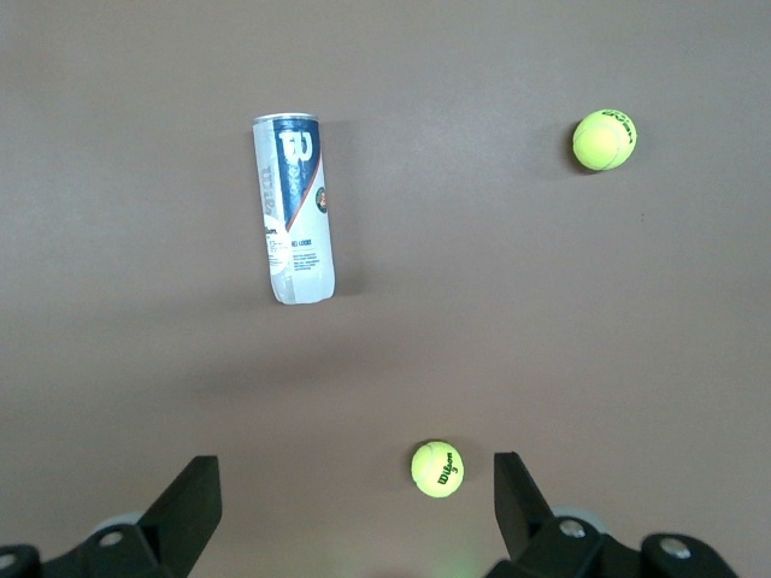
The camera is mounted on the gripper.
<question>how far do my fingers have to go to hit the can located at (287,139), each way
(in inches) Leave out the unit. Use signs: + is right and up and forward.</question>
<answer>(-3.6, +7.1, +13.7)</answer>
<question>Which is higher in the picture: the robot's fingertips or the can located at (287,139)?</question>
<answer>the can located at (287,139)</answer>
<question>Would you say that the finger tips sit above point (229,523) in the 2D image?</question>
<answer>yes</answer>
